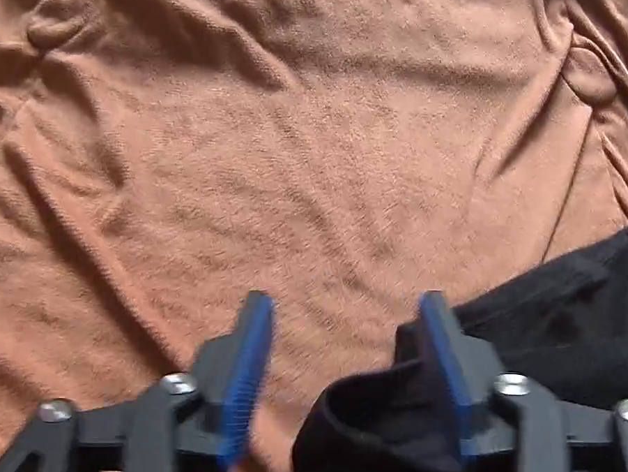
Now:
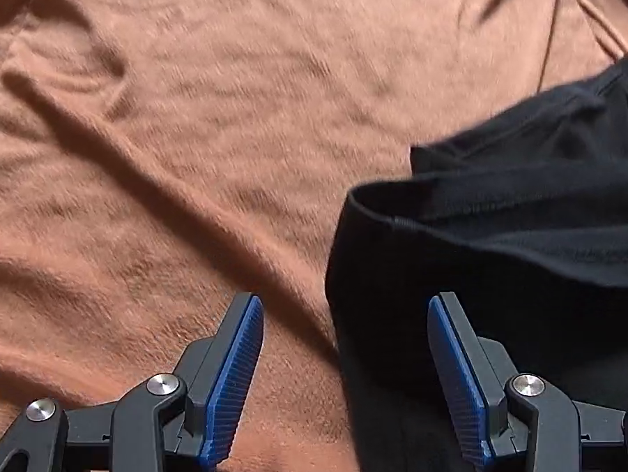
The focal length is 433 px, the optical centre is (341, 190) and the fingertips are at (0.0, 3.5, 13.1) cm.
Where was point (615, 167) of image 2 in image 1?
[603, 350]
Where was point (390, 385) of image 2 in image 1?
out of view
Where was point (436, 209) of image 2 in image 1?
[411, 397]
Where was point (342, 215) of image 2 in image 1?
[315, 410]
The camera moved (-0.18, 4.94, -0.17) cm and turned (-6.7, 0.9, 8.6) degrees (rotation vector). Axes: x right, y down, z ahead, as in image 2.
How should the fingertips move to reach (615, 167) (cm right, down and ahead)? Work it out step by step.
In image 1: (603, 350)
Lens distortion: too large to triangulate
Depth by eye ~ 16.9 cm
Right of the camera ~ 12.5 cm
Down from the camera ~ -1.1 cm
Offset = (right, down, depth) - fingertips = (12.5, -1.1, 16.9) - (0.0, 3.5, 13.1) = (12.5, -4.6, 3.8) cm
Would the fingertips close on that exact spot? no
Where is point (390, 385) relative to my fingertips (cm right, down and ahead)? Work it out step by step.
In image 1: out of view, so can't triangulate
Depth by eye ~ 13.8 cm
Right of the camera ~ 1.7 cm
Down from the camera ~ 6.7 cm
Offset = (right, down, depth) - fingertips = (1.7, 6.7, 13.8) - (0.0, 3.5, 13.1) = (1.7, 3.2, 0.7) cm
Would the fingertips close on that exact spot? no
